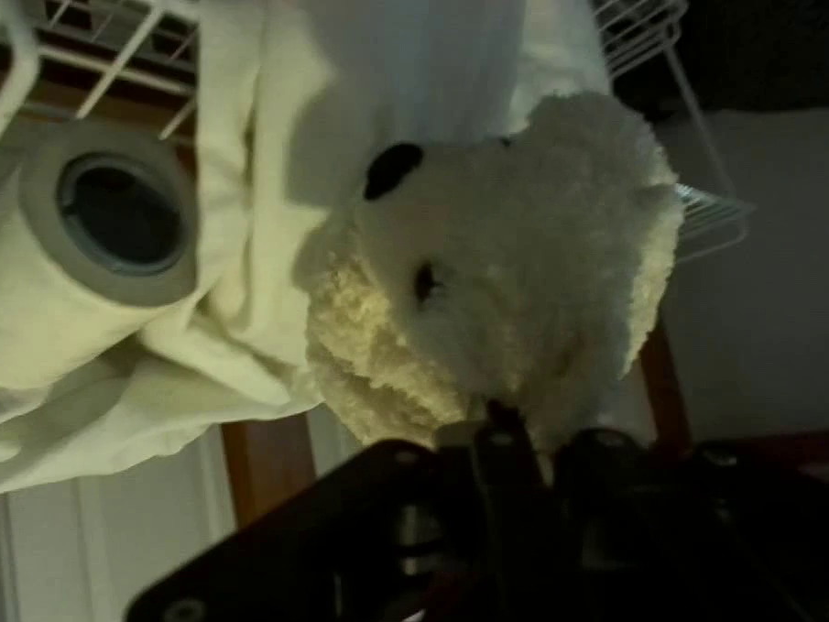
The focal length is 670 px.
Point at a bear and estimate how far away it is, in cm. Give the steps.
Pixel: (532, 238)
Endpoints: (333, 260), (668, 277)
Size in the image = √((668 − 333)² + (277 − 260)²) = 335 px
Physical size ≈ 8.0 cm
Depth = focal length × physical size ÷ size in the image = 670 × 8.0 ÷ 335 = 16.0 cm
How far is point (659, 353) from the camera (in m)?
1.29
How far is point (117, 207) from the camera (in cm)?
19.8
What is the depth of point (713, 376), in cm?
130.0
